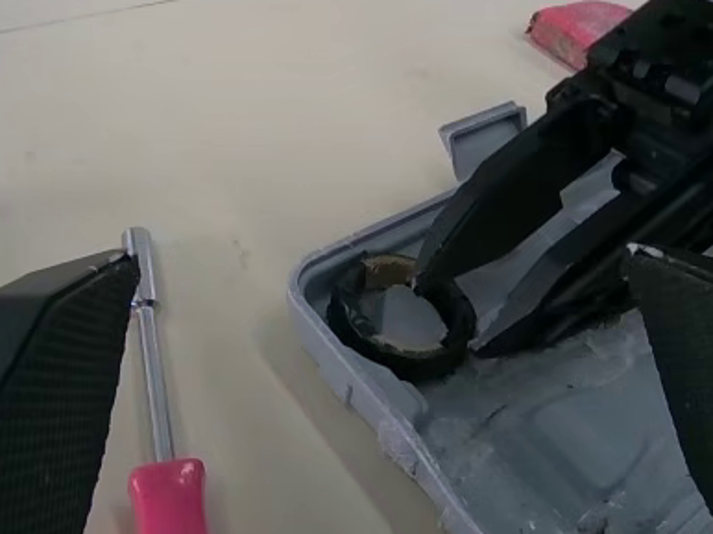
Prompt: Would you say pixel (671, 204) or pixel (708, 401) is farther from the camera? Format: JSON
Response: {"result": "pixel (671, 204)"}

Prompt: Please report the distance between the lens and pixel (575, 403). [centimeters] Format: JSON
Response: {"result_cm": 21.5}

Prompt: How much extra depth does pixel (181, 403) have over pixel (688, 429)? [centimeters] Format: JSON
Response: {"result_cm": 10.9}

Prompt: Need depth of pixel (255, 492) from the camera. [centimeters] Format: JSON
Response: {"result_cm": 18.7}

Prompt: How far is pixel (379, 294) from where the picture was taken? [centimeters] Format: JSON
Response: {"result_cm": 22.8}

